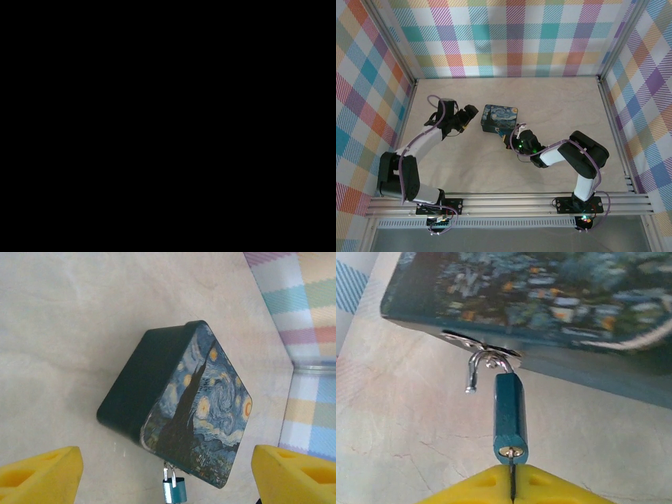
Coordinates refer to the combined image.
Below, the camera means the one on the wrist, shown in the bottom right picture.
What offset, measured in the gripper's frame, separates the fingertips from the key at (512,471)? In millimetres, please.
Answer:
Left: 0 mm / up: 9 mm / back: 5 mm.
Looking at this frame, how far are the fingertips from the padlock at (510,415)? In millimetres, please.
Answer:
20 mm.
